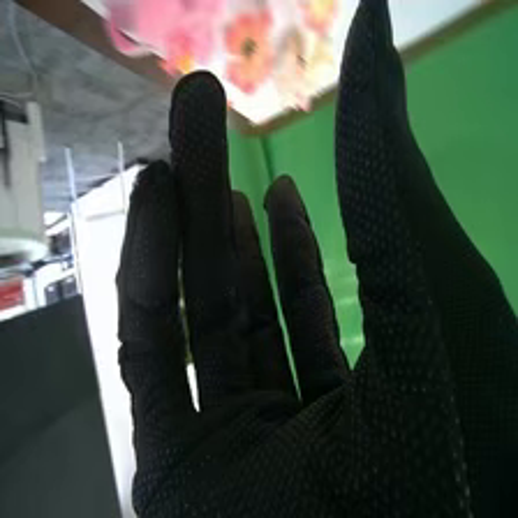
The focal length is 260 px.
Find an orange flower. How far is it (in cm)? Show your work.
Pixel: (248, 65)
Endpoints: (230, 50), (271, 50)
Size in the image = 271 - 230 = 41 px
Real size ≈ 3.6 cm
Distance = focal length · real size / size in the image = 260 · 3.6 / 41 = 22.8 cm
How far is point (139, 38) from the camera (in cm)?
17.2
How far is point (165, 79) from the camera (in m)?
0.250
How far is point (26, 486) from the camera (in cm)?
53.3
